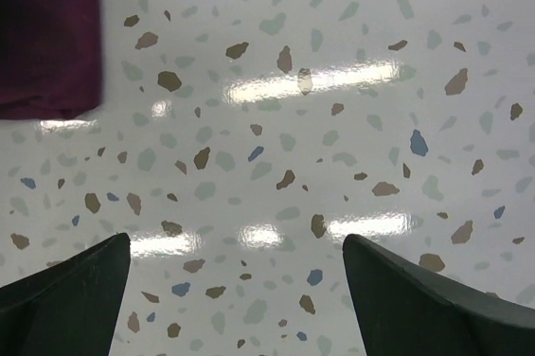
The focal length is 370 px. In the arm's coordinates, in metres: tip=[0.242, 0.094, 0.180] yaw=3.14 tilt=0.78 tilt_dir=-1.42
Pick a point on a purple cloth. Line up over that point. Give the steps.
Purple cloth: pixel (37, 69)
Going straight down, the gripper lands at: (269, 199)
Error right in the picture ≈ -0.184 m
Error up in the picture ≈ 0.108 m
Picture right, in the arm's axes = (cos(yaw), sin(yaw)) = (cos(3.14), sin(3.14)) = (-1.000, 0.002)
Picture up, in the arm's axes = (-sin(yaw), cos(yaw)) = (-0.002, -1.000)
Move = error right · picture right + error up · picture up = -0.184 · (-1.000, 0.002) + 0.108 · (-0.002, -1.000) = (0.184, -0.108) m
Goal = tip + move = (0.242, 0.094) + (0.184, -0.108) = (0.426, -0.014) m
Distance to move = √(0.184² + (-0.108)²) = 0.213 m
Already lined up (within 0.02 m)? 0.213 ≥ 0.02, so no
